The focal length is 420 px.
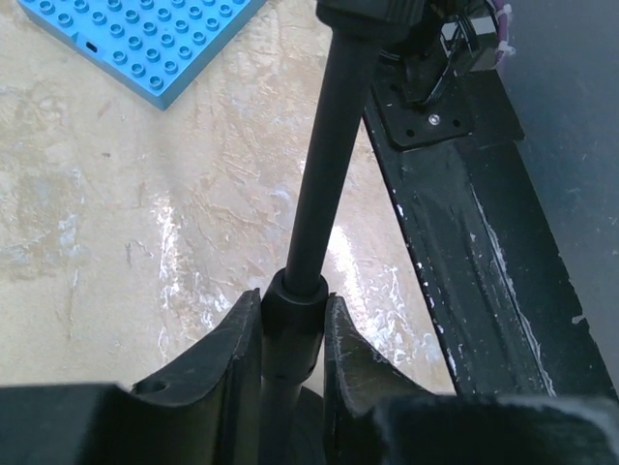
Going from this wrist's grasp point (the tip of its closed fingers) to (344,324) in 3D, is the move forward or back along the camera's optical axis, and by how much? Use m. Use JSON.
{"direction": "back", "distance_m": 0.037}

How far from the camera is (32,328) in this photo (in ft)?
0.86

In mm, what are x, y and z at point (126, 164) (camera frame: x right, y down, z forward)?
(-131, -49, 298)

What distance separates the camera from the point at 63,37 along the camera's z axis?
0.31 m

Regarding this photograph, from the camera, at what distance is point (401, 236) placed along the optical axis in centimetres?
30.9

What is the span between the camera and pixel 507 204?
318 millimetres

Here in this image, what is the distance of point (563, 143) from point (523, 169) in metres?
0.05

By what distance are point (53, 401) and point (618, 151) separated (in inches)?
16.79

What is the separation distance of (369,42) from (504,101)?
30.1cm

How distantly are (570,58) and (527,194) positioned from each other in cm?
14.4

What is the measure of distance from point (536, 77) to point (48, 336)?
42.1 centimetres

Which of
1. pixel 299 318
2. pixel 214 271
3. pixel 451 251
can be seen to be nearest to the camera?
pixel 299 318

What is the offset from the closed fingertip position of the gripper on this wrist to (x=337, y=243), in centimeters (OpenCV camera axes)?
(2.5, -1.7, 15.4)

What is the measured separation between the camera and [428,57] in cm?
33.2

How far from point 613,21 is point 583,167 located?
16.0cm

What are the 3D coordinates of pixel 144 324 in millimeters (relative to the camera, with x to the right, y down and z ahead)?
(-108, 60, 272)

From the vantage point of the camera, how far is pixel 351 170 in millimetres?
318

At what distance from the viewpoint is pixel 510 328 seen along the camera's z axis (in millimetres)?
296

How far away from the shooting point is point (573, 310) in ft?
0.99

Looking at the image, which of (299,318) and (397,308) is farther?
(397,308)

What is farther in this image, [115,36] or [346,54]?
[115,36]

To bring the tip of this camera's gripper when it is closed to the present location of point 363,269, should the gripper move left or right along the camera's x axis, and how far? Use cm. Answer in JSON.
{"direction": "right", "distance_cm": 4.4}

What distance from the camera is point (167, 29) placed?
30.9 centimetres

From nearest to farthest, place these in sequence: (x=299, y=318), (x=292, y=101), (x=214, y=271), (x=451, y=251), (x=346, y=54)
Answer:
(x=346, y=54), (x=299, y=318), (x=214, y=271), (x=451, y=251), (x=292, y=101)

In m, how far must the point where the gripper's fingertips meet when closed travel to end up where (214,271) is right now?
0.15

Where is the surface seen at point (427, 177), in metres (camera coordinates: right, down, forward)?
(0.091, -0.042, 0.319)

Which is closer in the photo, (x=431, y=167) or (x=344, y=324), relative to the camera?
(x=344, y=324)
